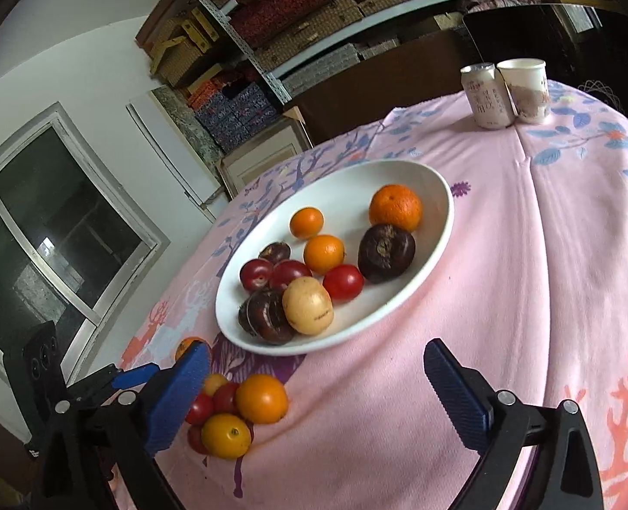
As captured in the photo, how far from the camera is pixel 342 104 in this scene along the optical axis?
106.7 cm

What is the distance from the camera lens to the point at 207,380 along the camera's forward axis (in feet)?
0.665

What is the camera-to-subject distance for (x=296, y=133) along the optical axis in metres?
1.190

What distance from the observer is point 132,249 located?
123.5 cm

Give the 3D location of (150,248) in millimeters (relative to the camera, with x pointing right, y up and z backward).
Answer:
(-924, 49, -1308)

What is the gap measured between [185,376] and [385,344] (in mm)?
128

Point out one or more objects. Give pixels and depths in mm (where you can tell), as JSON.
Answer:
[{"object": "plate", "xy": [402, 180]}, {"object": "big orange", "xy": [396, 208], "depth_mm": 203}, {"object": "dark fruit", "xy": [386, 253], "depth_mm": 190}]

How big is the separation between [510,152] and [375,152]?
0.760 feet

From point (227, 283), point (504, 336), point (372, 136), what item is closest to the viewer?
point (504, 336)

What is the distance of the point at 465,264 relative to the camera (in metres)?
0.173

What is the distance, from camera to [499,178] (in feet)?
0.692

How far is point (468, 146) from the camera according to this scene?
28.2cm

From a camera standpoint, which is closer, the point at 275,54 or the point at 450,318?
the point at 450,318

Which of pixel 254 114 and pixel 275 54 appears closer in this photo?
pixel 275 54

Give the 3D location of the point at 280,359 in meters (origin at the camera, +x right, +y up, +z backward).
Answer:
(-0.029, -0.089, -0.213)

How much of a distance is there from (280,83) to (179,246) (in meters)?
1.016

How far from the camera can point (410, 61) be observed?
0.811 meters

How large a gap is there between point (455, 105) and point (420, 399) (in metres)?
0.496
